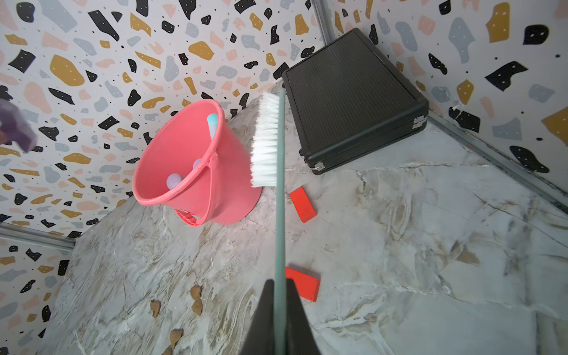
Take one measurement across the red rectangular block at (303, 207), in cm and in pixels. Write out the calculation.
True size ≈ 6.1 cm
Opposite edges: (294, 190), (310, 219)
Size in pixels = √((310 - 294)² + (219 - 190)²) = 33 px
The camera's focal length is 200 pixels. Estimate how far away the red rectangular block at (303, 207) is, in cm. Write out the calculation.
Depth = focal length × true size / size in pixels = 200 × 6.1 / 33 = 37.0 cm
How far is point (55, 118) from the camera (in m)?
0.536
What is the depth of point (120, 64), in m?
0.511
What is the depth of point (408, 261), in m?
0.270
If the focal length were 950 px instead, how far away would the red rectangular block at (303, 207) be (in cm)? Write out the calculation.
Depth = focal length × true size / size in pixels = 950 × 6.1 / 33 = 175.6 cm
